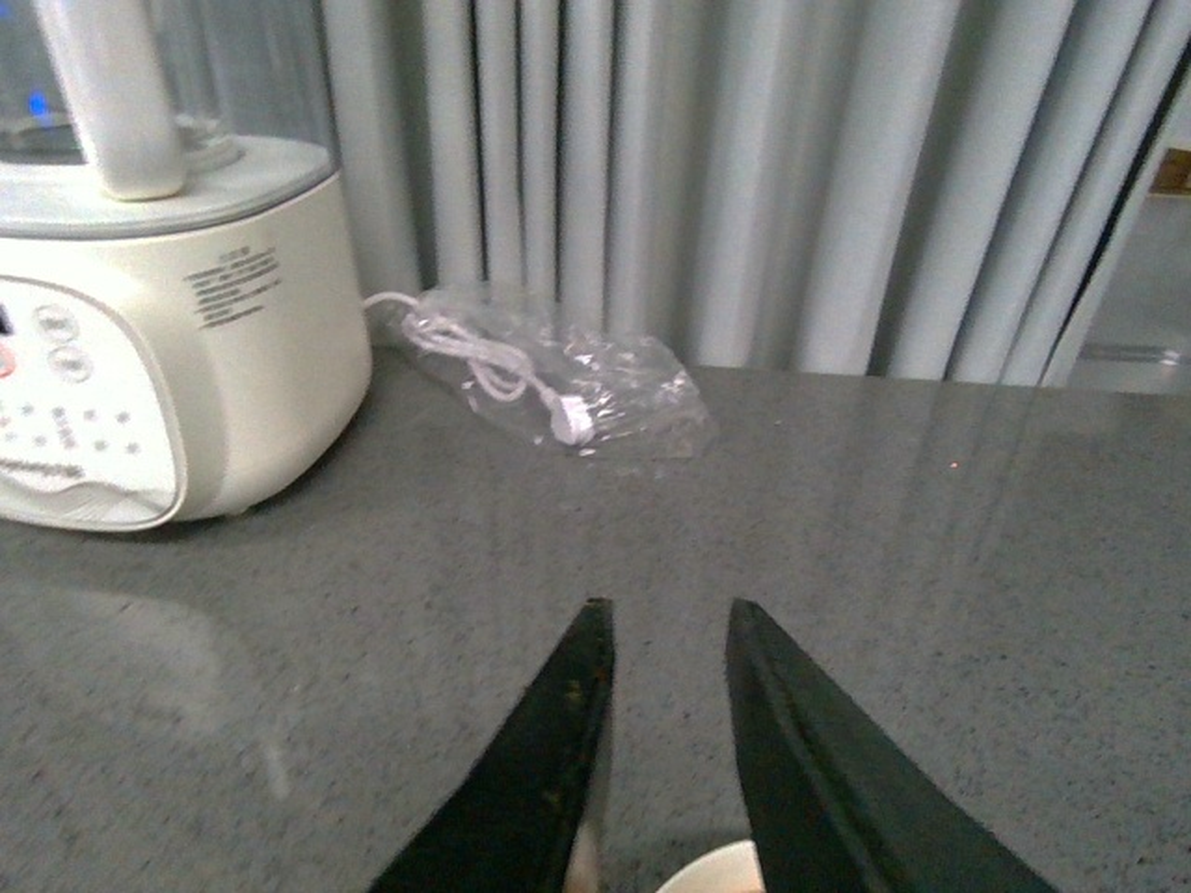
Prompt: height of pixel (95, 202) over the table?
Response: 176 mm

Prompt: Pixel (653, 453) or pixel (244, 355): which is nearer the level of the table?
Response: pixel (653, 453)

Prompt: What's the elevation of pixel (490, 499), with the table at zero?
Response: 0 mm

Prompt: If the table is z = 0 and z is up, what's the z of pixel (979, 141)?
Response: 182 mm

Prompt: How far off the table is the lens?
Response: 262 mm

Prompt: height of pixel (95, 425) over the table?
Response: 85 mm

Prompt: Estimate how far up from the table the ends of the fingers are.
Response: 190 mm

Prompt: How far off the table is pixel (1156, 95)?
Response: 216 mm

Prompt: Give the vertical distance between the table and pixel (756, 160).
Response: 163 mm

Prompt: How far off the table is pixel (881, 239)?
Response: 112 mm

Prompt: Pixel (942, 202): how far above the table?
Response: 137 mm

